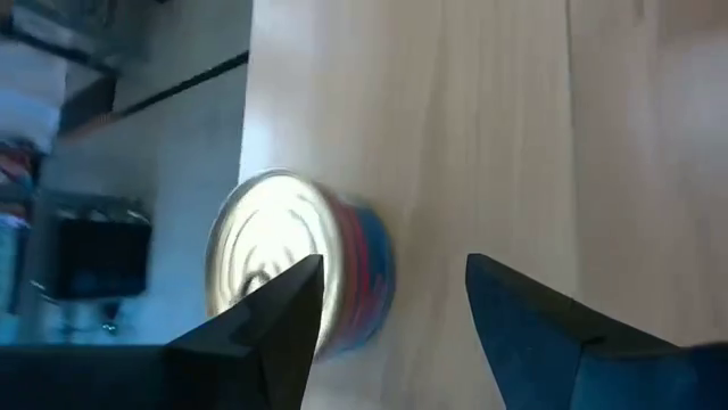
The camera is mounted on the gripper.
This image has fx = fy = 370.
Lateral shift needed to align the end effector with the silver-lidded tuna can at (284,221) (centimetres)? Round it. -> For the silver-lidded tuna can at (284,221): 4 cm left.
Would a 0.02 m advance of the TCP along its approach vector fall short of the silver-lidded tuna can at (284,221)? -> yes
